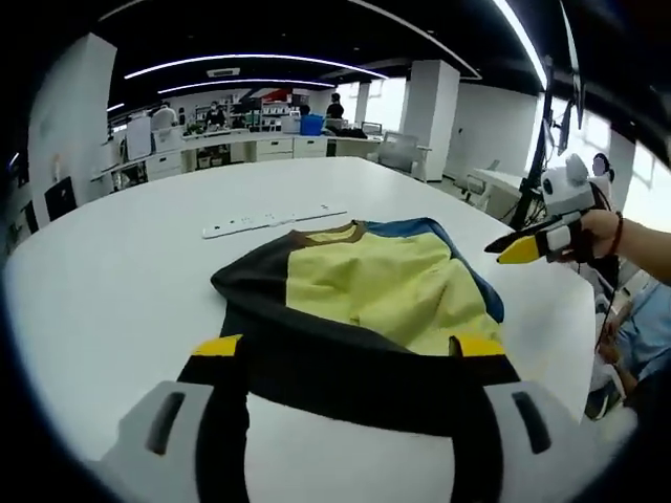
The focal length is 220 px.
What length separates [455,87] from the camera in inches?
128.18

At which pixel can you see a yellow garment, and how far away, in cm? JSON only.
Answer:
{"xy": [363, 288], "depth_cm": 23.5}

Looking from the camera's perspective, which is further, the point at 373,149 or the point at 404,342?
the point at 373,149

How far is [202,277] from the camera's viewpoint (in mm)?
247

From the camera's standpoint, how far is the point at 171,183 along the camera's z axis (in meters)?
0.57

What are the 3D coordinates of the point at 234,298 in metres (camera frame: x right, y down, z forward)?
(-0.120, 0.056, 0.213)

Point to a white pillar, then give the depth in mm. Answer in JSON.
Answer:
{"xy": [429, 111], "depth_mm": 3438}

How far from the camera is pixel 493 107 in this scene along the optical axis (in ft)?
10.46

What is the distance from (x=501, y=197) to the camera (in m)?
1.89

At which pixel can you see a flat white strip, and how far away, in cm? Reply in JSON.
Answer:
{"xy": [273, 220], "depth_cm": 39.4}

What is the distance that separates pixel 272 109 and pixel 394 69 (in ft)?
11.07

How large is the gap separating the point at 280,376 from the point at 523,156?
496.4cm

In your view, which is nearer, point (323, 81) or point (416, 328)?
point (416, 328)

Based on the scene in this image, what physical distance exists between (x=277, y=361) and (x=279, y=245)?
19.1 centimetres

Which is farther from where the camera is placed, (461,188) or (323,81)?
(323,81)

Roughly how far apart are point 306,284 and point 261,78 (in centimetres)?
690.1

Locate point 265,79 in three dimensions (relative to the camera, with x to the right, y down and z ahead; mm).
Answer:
(-2282, -4794, 4682)

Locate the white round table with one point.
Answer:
(127, 283)

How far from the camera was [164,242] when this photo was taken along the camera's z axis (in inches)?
11.65

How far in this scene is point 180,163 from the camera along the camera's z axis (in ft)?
4.83

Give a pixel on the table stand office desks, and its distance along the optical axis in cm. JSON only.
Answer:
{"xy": [262, 141], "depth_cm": 188.8}

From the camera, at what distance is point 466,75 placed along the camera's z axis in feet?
10.68
